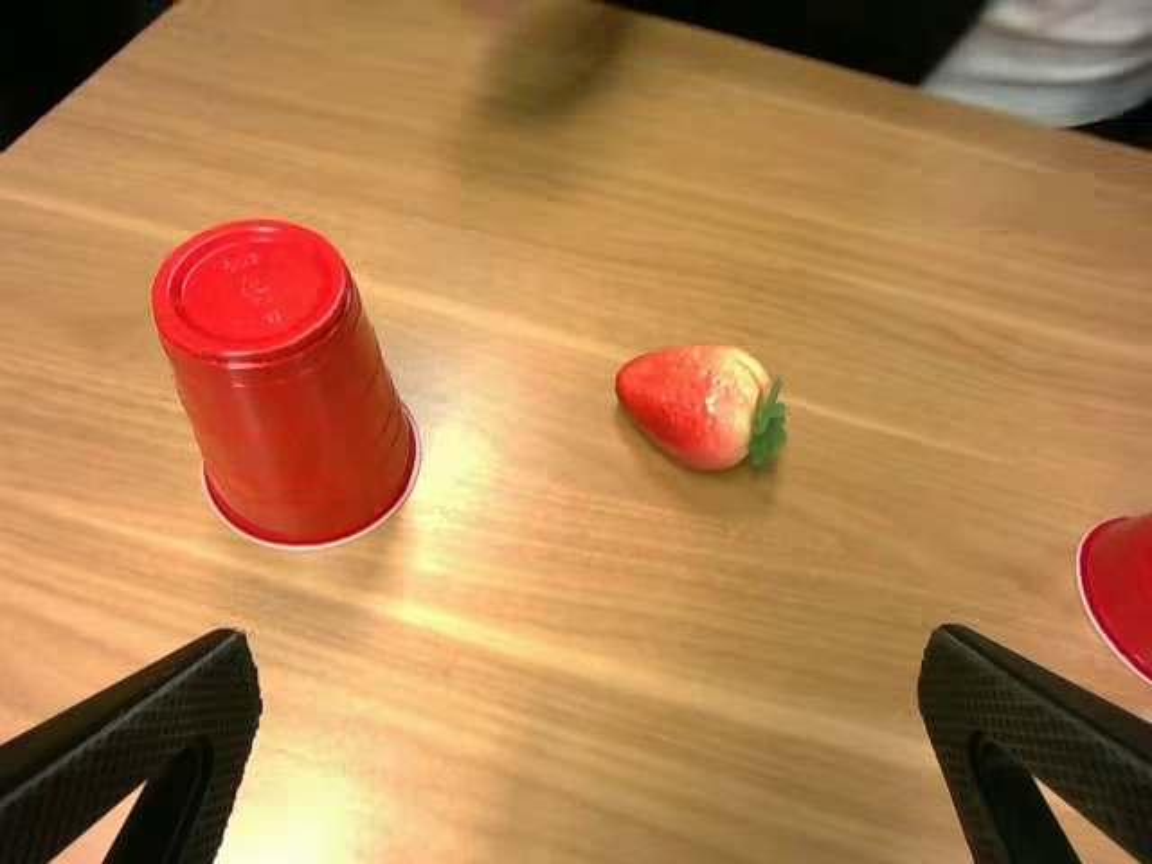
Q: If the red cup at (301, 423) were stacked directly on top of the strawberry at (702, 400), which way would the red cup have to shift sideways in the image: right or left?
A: right
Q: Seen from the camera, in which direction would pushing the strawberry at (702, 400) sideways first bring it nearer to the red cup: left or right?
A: left
